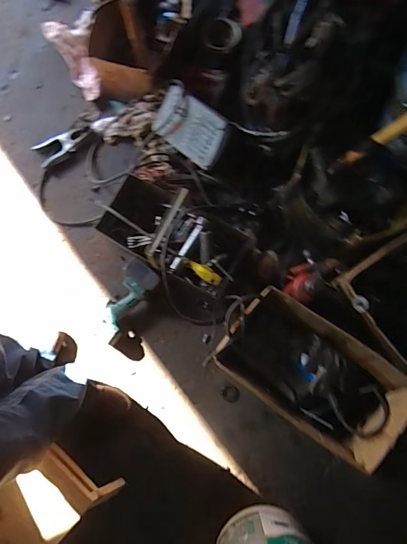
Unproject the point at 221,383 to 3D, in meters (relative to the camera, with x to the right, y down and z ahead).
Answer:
(0.051, 0.310, 1.019)

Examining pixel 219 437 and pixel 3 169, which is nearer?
pixel 219 437

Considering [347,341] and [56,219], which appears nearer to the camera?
[347,341]

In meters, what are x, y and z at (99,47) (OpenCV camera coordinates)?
(-0.370, -0.802, 1.309)

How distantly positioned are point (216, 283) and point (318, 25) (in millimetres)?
598

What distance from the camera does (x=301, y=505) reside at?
0.970 metres

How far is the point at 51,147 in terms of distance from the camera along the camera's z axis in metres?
1.195

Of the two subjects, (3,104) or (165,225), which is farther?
(3,104)

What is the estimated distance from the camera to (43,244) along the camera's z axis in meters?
1.146

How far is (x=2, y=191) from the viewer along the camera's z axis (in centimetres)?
119.9

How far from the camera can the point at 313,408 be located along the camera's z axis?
0.880 meters

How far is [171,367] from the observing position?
1051mm

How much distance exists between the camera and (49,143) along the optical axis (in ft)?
3.939

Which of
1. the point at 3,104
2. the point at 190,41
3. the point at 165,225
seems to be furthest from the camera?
the point at 3,104

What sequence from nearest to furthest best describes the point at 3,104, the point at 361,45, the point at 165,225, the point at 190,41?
1. the point at 361,45
2. the point at 165,225
3. the point at 190,41
4. the point at 3,104

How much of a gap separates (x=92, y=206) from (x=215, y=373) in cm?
64.0

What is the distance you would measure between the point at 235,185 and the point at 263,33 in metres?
0.394

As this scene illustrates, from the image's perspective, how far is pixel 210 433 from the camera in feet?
3.294

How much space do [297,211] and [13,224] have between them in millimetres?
884

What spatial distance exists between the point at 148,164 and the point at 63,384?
0.665 metres

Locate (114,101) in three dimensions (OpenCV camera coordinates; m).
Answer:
(-0.295, -0.562, 1.211)

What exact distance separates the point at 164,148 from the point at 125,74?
0.756 feet

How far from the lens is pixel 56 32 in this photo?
1257 millimetres
